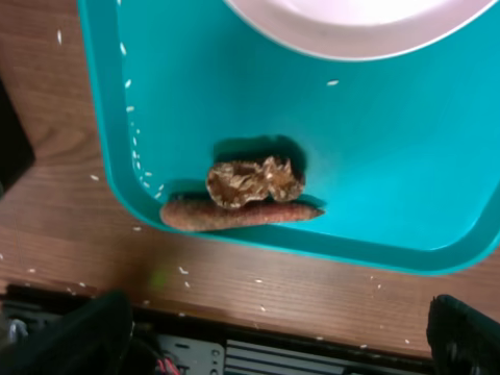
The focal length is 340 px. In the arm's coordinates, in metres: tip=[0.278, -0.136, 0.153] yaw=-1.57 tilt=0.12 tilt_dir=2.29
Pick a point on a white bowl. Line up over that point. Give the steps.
White bowl: pixel (350, 30)
Going straight down, the gripper lands at: (302, 118)
Offset right in the image ≈ 0.026 m
Offset up in the image ≈ 0.057 m
Image right, in the arm's axes = (cos(yaw), sin(yaw)) = (cos(-1.57), sin(-1.57)) = (0.001, -1.000)
Image up, in the arm's axes = (-sin(yaw), cos(yaw)) = (1.000, 0.001)
Move = offset right · image right + offset up · image up = 0.026 · (0.001, -1.000) + 0.057 · (1.000, 0.001) = (0.057, -0.026) m
Target = tip + move = (0.278, -0.136) + (0.057, -0.026) = (0.335, -0.162) m
Distance to move = √(0.057² + (-0.026)²) = 0.063 m
Lined up before moving (within 0.02 m)? 0.063 ≥ 0.02, so no
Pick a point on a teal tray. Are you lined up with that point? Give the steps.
Teal tray: pixel (427, 141)
Going straight down, the gripper lands at: (302, 118)
Offset right in the image ≈ 0.086 m
Offset up in the image ≈ -0.012 m
Image right, in the arm's axes = (cos(yaw), sin(yaw)) = (cos(-1.57), sin(-1.57)) = (0.001, -1.000)
Image up, in the arm's axes = (-sin(yaw), cos(yaw)) = (1.000, 0.001)
Move = offset right · image right + offset up · image up = 0.086 · (0.001, -1.000) + (-0.012) · (1.000, 0.001) = (-0.012, -0.086) m
Target = tip + move = (0.278, -0.136) + (-0.012, -0.086) = (0.266, -0.222) m
Distance to move = √((-0.012)² + (-0.086)²) = 0.087 m
Lined up (within 0.02 m)? 0.087 ≥ 0.02, so no
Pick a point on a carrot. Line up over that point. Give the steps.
Carrot: pixel (193, 215)
Going straight down, the gripper lands at: (302, 118)
Offset right in the image ≈ -0.080 m
Offset up in the image ≈ -0.074 m
Image right, in the arm's axes = (cos(yaw), sin(yaw)) = (cos(-1.57), sin(-1.57)) = (0.001, -1.000)
Image up, in the arm's axes = (-sin(yaw), cos(yaw)) = (1.000, 0.001)
Move = offset right · image right + offset up · image up = -0.080 · (0.001, -1.000) + (-0.074) · (1.000, 0.001) = (-0.074, 0.080) m
Target = tip + move = (0.278, -0.136) + (-0.074, 0.080) = (0.204, -0.056) m
Distance to move = √((-0.074)² + 0.080²) = 0.109 m
Lined up before moving (within 0.02 m)? 0.109 ≥ 0.02, so no
